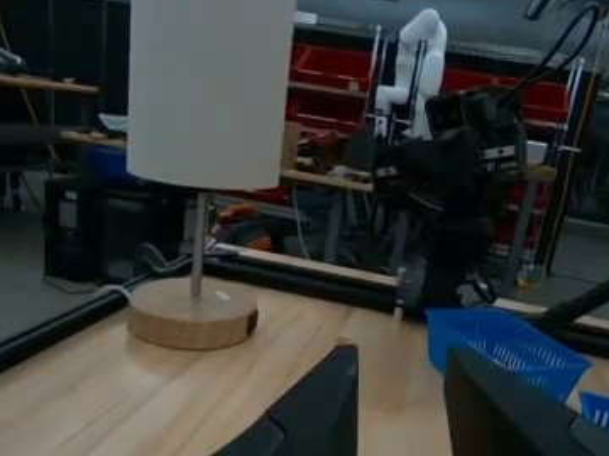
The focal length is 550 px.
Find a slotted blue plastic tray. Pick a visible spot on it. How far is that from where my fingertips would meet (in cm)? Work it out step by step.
Where the fingertips would meet: pixel (406, 374), depth ≈ 11.0 cm
Slotted blue plastic tray: pixel (484, 330), depth ≈ 65.7 cm
Ahead = object depth - fingertip depth = 65.7 - 11.0 = 54.7 cm
Right of the fingertips ≈ 14.4 cm
Down from the fingertips ≈ 4.3 cm
Total distance = sqrt(ahead^2 + right^2 + down^2) = sqrt(54.7^2 + 14.4^2 + 4.3^2) = 56.7 cm
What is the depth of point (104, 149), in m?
3.021
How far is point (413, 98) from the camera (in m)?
2.670
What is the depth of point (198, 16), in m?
0.477
